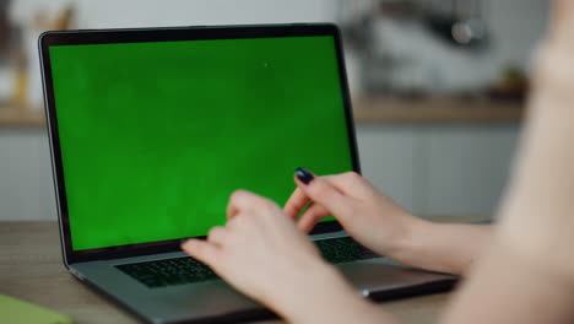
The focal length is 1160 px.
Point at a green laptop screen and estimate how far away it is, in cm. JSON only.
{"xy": [189, 130], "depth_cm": 130.8}
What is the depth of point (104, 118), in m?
1.266
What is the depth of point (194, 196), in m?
1.302
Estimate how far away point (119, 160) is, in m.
1.265
